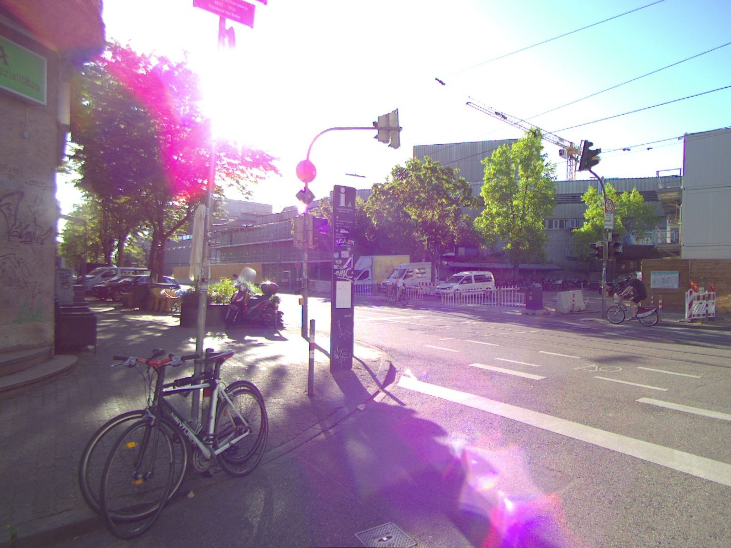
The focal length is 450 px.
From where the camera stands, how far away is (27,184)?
593 centimetres

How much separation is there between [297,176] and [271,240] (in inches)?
2069

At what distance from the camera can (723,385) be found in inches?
256

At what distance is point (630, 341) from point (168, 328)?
37.1 ft

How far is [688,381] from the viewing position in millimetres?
6743

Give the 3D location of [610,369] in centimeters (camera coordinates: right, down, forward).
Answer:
(412, 154, 762)

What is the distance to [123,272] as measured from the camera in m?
30.5

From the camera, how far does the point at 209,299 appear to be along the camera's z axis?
12504 mm

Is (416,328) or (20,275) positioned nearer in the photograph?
(20,275)

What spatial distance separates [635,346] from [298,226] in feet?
27.7

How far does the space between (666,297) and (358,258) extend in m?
25.2

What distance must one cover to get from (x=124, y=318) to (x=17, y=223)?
23.7 feet

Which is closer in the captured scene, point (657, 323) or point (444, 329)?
point (444, 329)

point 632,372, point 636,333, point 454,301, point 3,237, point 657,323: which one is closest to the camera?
point 3,237

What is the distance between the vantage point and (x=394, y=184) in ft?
109

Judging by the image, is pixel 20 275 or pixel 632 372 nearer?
pixel 20 275

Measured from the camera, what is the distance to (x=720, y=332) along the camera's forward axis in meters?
13.3

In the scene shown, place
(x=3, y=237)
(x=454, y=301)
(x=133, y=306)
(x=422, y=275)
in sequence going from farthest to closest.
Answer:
1. (x=422, y=275)
2. (x=454, y=301)
3. (x=133, y=306)
4. (x=3, y=237)

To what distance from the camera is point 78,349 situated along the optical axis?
7222 millimetres

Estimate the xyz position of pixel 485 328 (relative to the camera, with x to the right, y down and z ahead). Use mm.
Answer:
(3523, 1528, 13285)

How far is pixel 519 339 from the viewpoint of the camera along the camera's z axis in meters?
11.1

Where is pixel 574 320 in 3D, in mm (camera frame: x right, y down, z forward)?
(7451, 1596, 16100)

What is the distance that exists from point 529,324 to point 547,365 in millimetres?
7075
